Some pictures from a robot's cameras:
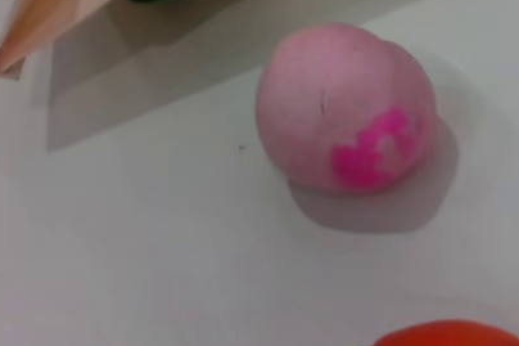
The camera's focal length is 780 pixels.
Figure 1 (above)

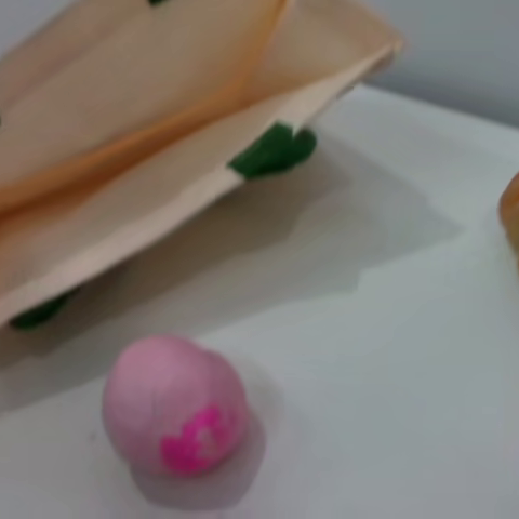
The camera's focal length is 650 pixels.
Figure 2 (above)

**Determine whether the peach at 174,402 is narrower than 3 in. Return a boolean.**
True

